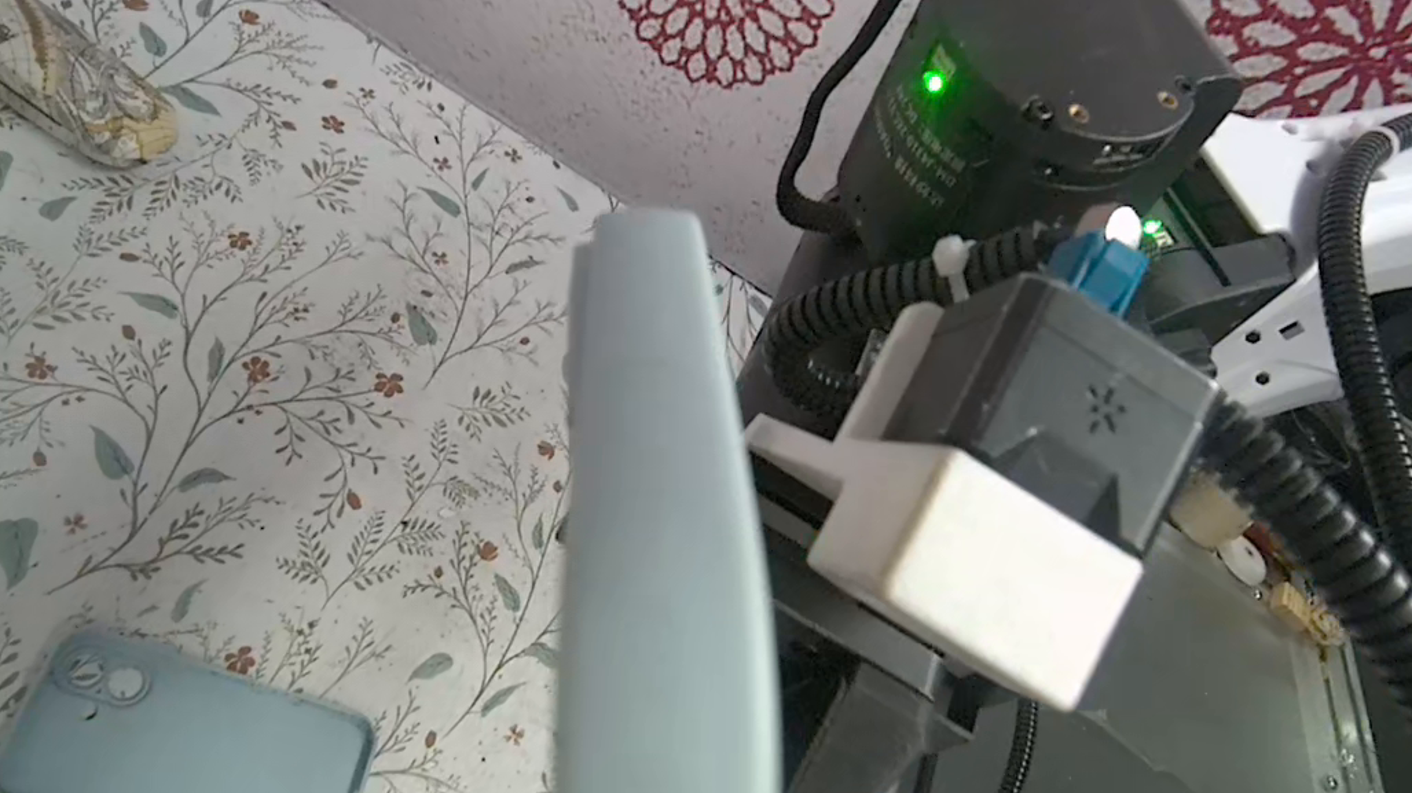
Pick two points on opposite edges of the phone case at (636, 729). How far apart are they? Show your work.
Physical span ≈ 1.5 cm
Edge pixels: (554, 727), (778, 733)
Apparent span = √((778 - 554)² + (733 - 727)²) = 224 px
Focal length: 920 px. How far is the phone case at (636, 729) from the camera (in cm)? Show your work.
Depth = focal length · physical span / apparent span = 920 · 1.5 / 224 = 6.2 cm
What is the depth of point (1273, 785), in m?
0.729
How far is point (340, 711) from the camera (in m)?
0.461
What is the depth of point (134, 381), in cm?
50.4
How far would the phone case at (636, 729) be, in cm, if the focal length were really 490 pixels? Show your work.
Depth = focal length · physical span / apparent span = 490 · 1.5 / 224 = 3.3 cm
